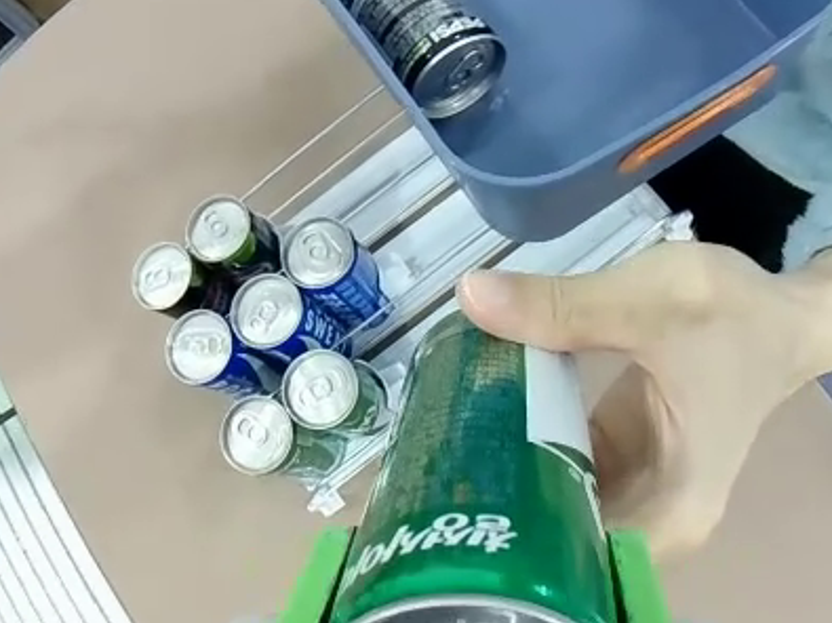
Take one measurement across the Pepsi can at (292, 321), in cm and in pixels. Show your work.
Physical size ≈ 5.0 cm
Edge pixels: (264, 356), (311, 299)
Size in pixels = √((311 − 264)² + (356 − 299)²) = 74 px
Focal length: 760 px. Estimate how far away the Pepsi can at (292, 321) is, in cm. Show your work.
Distance from the camera = focal length × physical size / size in pixels = 760 × 5.0 / 74 = 51.4 cm
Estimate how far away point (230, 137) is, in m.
0.688
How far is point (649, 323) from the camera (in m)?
0.218
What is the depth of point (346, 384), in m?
0.484
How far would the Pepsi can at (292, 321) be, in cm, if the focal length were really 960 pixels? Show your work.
Distance from the camera = focal length × physical size / size in pixels = 960 × 5.0 / 74 = 64.9 cm
